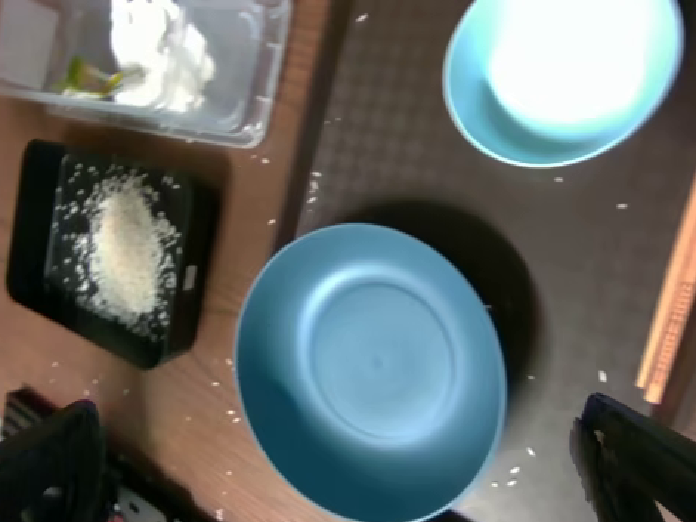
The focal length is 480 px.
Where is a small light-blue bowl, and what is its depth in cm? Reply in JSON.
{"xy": [373, 370], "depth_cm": 37.0}
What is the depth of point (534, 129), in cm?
31.3
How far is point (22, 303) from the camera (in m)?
0.563
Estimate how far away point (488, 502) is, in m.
0.328
